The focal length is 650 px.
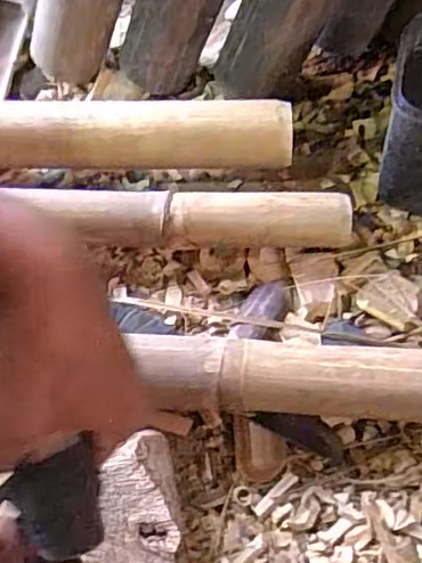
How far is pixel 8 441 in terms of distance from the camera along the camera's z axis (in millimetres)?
286

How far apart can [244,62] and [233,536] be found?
406 mm

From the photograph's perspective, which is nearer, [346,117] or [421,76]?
[421,76]

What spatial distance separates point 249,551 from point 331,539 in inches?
2.41

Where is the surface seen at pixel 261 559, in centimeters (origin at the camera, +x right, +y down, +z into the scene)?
(3.7, 20.5, 45.8)

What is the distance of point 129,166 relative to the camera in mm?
581

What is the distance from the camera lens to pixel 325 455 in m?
0.488

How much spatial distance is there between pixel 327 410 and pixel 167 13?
0.362 meters

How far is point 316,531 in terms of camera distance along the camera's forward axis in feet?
1.518

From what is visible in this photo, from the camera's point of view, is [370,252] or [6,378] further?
[370,252]

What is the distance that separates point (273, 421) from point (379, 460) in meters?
0.087

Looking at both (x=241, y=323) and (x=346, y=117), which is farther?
(x=346, y=117)

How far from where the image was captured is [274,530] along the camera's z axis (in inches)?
18.41

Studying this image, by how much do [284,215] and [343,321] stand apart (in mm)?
102

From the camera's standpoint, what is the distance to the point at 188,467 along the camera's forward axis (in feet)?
1.614

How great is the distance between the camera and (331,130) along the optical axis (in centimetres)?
62.9

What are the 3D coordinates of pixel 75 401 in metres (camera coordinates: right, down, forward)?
(-0.059, 0.053, 0.283)

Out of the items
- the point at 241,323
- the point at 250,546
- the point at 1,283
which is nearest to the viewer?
the point at 1,283

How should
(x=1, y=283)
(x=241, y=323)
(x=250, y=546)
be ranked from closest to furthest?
(x=1, y=283) → (x=250, y=546) → (x=241, y=323)

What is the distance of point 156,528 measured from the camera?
0.427m

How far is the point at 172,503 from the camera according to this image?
43.6 cm

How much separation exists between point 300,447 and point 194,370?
109 millimetres

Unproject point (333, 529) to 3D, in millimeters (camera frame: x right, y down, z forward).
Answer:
(91, 184, 461)
